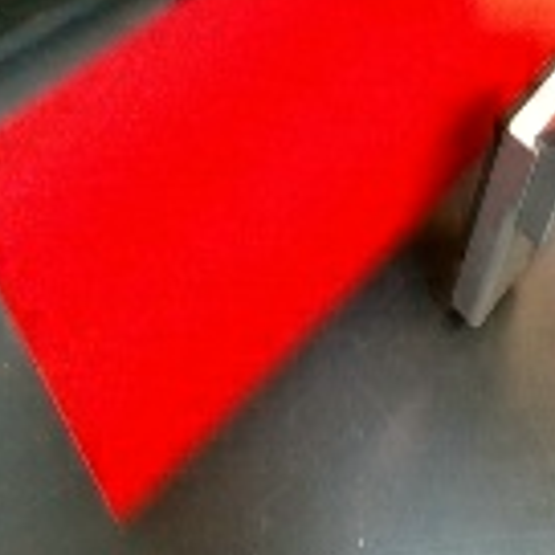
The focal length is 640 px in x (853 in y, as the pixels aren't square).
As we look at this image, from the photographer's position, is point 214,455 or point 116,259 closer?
point 116,259

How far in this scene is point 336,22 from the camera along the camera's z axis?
115 millimetres

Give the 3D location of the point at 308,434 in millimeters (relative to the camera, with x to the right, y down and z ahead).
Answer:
(6, 22, 122)

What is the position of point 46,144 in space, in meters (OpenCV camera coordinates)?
(-0.036, -0.016, 0.101)

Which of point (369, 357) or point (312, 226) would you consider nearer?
point (312, 226)

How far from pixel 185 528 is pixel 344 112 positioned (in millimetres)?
62

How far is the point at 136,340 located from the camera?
0.315 feet

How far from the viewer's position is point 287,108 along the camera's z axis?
0.356 feet

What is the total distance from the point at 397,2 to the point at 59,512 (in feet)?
0.31

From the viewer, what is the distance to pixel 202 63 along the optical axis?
10.9 cm

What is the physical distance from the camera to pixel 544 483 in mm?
119

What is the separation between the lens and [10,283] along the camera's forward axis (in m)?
0.09

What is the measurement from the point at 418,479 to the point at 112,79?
76mm

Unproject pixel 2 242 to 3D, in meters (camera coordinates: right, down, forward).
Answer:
(-0.041, -0.004, 0.095)

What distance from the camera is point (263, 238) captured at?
10.3 centimetres

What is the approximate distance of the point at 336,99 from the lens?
0.11 metres

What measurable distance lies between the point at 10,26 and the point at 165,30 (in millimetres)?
77

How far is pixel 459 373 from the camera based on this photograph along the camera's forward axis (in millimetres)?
128

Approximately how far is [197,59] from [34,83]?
0.07m
